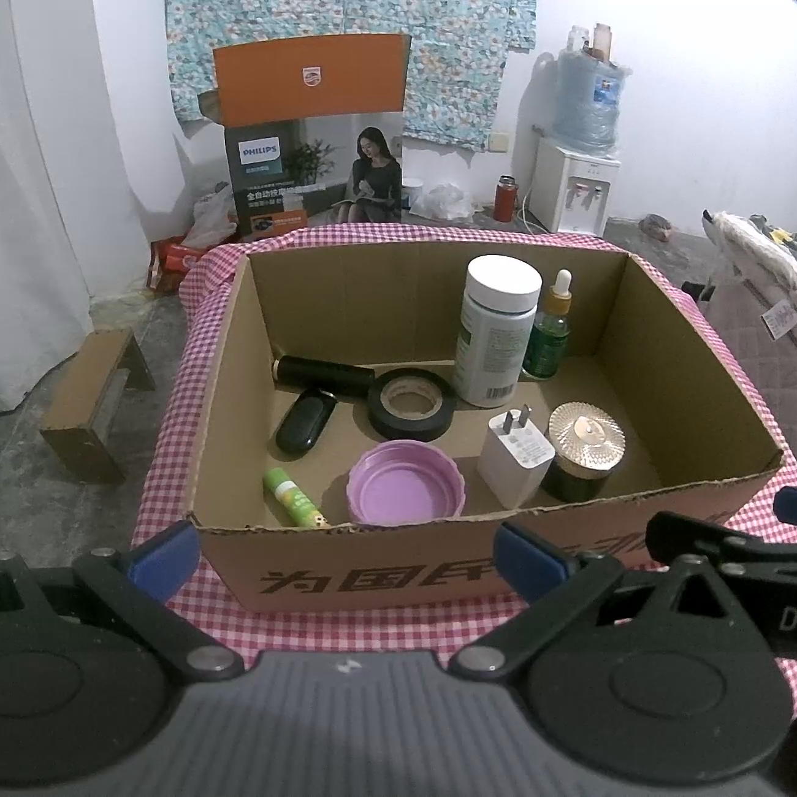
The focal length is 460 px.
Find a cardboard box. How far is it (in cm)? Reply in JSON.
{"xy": [381, 305], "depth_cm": 34.9}
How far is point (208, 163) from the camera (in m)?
1.593
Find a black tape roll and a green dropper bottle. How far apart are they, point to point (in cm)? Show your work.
Black tape roll: at (392, 416), depth ≈ 33.1 cm
Green dropper bottle: at (549, 336), depth ≈ 33.6 cm
Offset across the image ≈ 14.3 cm
Depth offset = 33.6 - 33.1 = 0.5 cm
Straight-line distance = √(offset across the image² + depth offset²) = √(14.3² + 0.5²) = 14.3 cm
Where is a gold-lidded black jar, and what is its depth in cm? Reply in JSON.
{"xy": [586, 438], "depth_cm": 27.0}
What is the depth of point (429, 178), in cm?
167.5
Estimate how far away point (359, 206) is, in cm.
113.7
